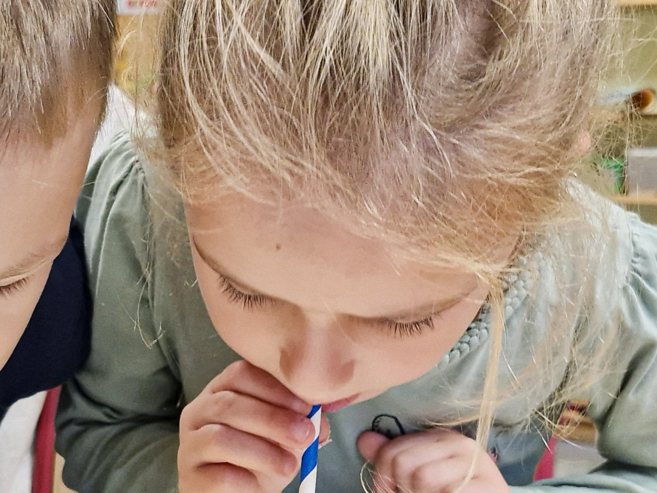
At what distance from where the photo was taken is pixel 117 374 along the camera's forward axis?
655mm

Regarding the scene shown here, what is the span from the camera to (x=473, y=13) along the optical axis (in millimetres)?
438

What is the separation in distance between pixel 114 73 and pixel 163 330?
0.19 m

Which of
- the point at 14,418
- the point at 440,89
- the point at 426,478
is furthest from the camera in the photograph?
the point at 14,418

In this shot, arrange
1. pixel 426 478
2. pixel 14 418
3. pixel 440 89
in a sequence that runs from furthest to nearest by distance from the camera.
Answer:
pixel 14 418 → pixel 426 478 → pixel 440 89

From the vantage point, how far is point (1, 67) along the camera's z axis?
16.2 inches

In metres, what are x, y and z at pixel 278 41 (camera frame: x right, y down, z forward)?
(-0.02, -0.08, 0.43)

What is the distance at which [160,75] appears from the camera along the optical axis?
1.58 feet

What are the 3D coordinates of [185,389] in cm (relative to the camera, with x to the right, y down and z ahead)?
(-9, 9, 66)

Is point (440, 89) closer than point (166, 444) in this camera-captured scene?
Yes

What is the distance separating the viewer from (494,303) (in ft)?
1.65

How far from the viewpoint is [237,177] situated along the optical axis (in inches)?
16.9

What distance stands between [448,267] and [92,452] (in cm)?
31

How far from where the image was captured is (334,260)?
43 centimetres

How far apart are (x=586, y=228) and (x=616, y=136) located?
5cm

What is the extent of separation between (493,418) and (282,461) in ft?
0.64

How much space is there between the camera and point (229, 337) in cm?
49

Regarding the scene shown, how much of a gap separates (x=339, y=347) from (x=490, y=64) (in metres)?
0.13

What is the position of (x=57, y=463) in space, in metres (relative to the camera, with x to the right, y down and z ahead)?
(-0.26, 0.21, 1.02)

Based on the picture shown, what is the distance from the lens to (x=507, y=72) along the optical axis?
0.44 m

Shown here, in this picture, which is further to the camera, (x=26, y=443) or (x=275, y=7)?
(x=26, y=443)

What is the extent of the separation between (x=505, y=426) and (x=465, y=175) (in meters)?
0.29

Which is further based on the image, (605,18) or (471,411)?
(471,411)
